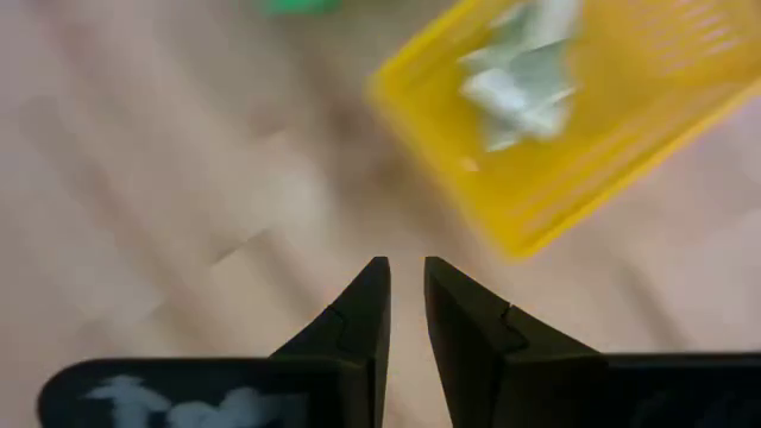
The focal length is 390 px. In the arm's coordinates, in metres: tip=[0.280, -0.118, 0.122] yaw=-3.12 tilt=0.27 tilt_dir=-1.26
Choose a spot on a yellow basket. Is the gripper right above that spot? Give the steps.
Yellow basket: pixel (664, 55)
Where the gripper would land: (413, 222)
Gap right in the picture ~ 0.137 m
Gap up in the picture ~ 0.096 m
Picture right, in the arm's axes = (cos(yaw), sin(yaw)) = (cos(-3.12), sin(-3.12)) = (-1.000, -0.022)
Picture up, in the arm's axes = (-sin(yaw), cos(yaw)) = (0.022, -1.000)
Move = gap right * picture right + gap up * picture up = 0.137 * (-1.000, -0.022) + 0.096 * (0.022, -1.000) = (-0.135, -0.099) m
Target = tip + move = (0.280, -0.118) + (-0.135, -0.099) = (0.145, -0.217) m
Length of the move = sqrt((-0.135)**2 + (-0.099)**2) = 0.167 m
Lined up (within 0.02 m)? 0.167 >= 0.02, so no
